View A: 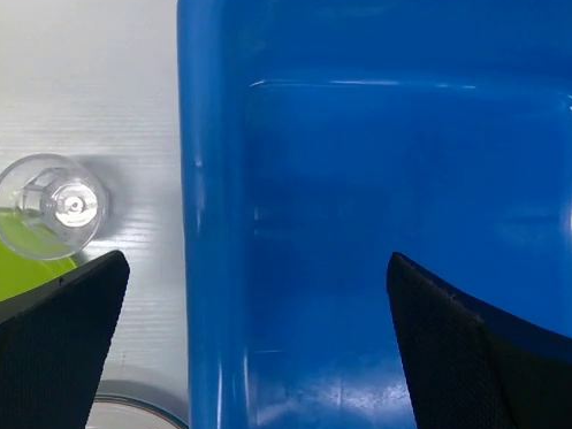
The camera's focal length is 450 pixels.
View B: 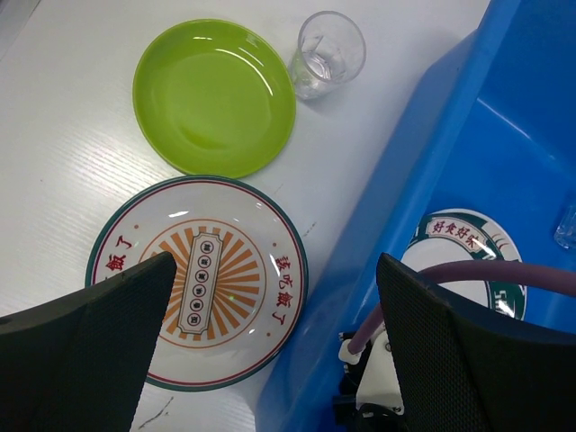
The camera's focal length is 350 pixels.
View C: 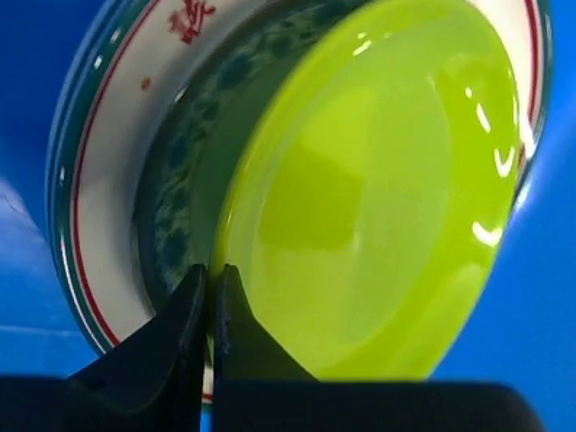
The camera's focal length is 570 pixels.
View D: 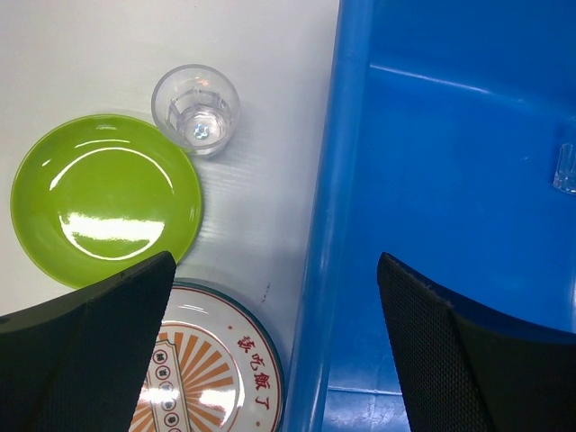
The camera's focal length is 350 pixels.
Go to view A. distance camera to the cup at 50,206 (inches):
13
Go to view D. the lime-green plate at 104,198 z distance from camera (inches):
12
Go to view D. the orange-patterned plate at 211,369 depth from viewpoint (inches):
12
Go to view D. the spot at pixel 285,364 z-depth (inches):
13
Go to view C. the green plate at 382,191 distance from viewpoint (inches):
8
